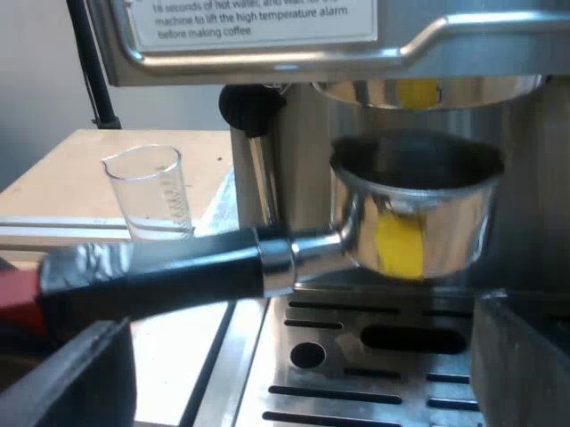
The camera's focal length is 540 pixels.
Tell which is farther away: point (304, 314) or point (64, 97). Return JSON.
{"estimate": "point (64, 97)"}
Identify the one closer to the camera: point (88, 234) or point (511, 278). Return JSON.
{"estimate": "point (511, 278)"}
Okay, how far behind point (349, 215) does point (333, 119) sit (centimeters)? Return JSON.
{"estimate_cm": 9}
